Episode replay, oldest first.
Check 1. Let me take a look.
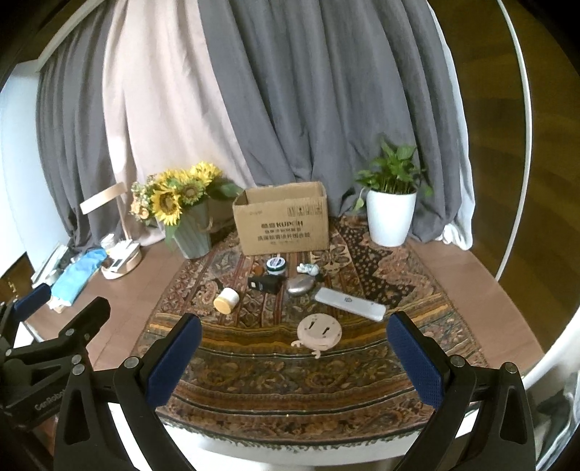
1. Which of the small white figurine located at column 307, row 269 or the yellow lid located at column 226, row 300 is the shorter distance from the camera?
yellow lid
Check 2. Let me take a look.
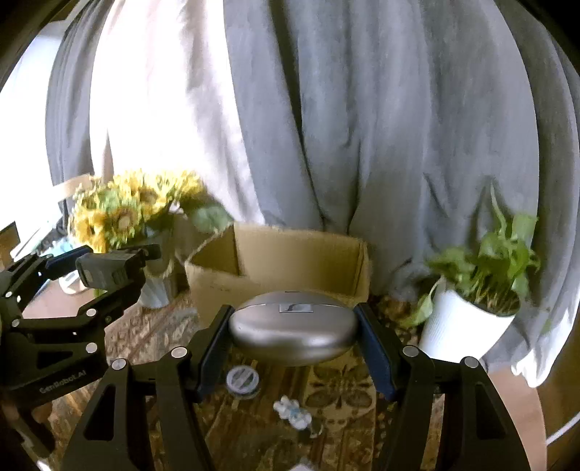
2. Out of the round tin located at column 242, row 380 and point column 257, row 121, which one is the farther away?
point column 257, row 121
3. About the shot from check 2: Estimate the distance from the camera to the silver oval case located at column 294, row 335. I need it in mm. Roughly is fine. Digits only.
87
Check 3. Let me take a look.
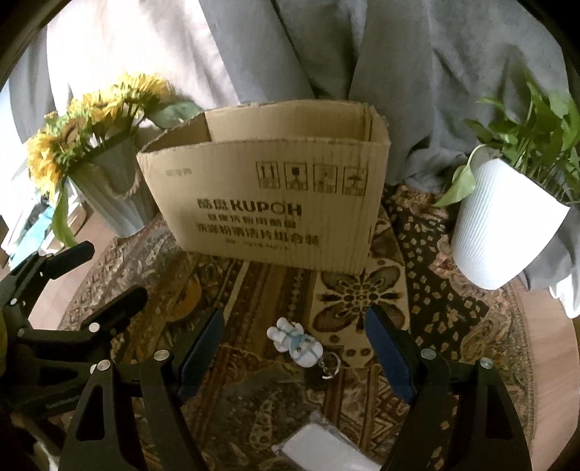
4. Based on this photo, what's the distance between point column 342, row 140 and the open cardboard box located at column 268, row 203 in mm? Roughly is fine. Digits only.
80
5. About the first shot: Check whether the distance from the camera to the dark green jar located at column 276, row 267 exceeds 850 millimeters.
no
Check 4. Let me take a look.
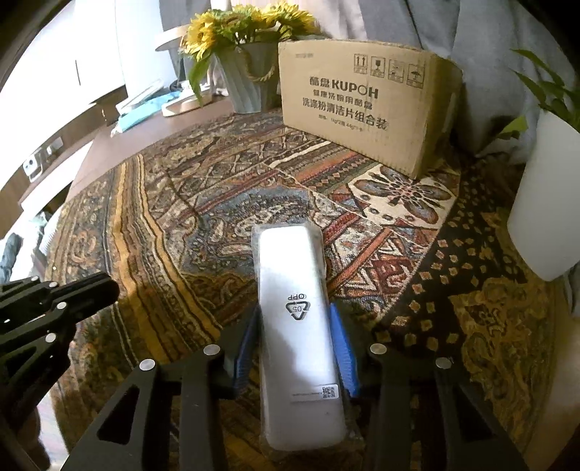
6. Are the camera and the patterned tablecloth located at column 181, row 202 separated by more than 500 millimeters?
no
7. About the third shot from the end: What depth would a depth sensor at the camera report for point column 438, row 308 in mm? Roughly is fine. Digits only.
242
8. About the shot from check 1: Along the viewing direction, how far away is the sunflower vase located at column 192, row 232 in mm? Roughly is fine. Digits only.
569
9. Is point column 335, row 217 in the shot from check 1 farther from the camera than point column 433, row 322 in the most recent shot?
yes
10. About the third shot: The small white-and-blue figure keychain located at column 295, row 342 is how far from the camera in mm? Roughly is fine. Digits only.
168
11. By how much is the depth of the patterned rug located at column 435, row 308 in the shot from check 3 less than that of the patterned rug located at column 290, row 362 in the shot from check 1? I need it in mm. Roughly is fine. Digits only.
121
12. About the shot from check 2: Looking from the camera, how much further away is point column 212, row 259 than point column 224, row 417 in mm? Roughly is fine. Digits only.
119
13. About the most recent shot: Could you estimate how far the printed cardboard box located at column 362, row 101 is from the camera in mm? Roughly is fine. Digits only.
201
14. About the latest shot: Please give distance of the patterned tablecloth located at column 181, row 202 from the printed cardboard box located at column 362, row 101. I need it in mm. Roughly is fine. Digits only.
223
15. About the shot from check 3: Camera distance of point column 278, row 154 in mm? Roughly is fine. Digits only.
144
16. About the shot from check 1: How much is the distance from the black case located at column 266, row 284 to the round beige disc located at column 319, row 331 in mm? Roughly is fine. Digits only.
171
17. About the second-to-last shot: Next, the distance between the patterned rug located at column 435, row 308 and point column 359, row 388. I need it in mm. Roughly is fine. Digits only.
116
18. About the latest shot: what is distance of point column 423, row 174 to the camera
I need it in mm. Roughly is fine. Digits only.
229
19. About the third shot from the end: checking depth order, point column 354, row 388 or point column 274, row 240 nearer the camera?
point column 354, row 388
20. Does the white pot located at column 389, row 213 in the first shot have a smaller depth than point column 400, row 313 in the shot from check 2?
no
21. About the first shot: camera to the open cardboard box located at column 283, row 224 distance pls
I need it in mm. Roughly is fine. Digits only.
538
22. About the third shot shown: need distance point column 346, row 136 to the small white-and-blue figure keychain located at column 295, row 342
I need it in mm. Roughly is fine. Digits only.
240
